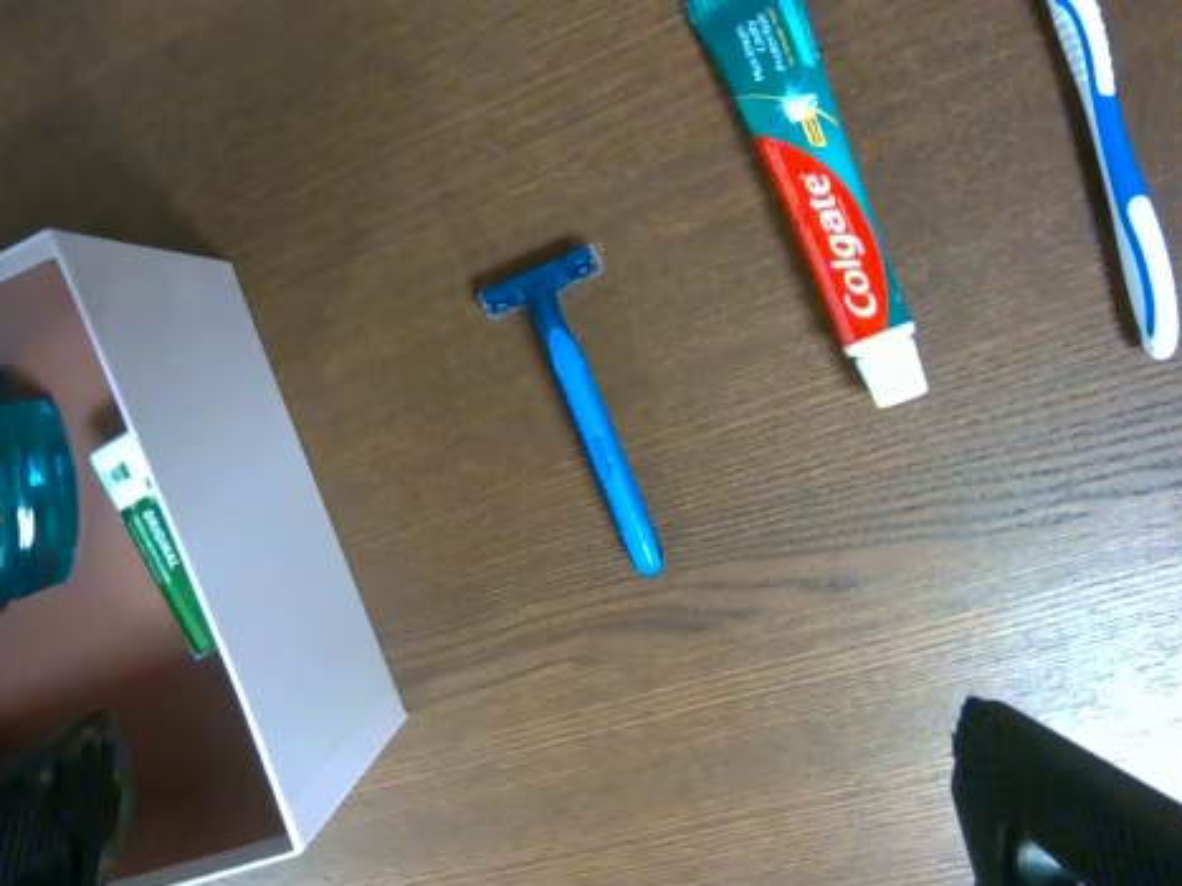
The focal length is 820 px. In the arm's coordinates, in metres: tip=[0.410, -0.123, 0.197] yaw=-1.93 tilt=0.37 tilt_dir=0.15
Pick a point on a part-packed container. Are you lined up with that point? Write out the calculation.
Part-packed container: at (299, 558)
Where the gripper would land: (626, 498)
Offset right in the image ≈ -0.112 m
Offset up in the image ≈ -0.022 m
Image right, in the arm's axes = (cos(yaw), sin(yaw)) = (cos(-1.93), sin(-1.93)) = (-0.352, -0.936)
Image up, in the arm's axes = (-sin(yaw), cos(yaw)) = (0.936, -0.352)
Move = offset right × image right + offset up × image up = -0.112 × (-0.352, -0.936) + (-0.022) × (0.936, -0.352) = (0.019, 0.113) m
New position = tip + move = (0.410, -0.123) + (0.019, 0.113) = (0.429, -0.010) m
Length of the move = √(0.019² + 0.113²) = 0.115 m
Lined up (within 0.02 m)? 0.115 ≥ 0.02, so no
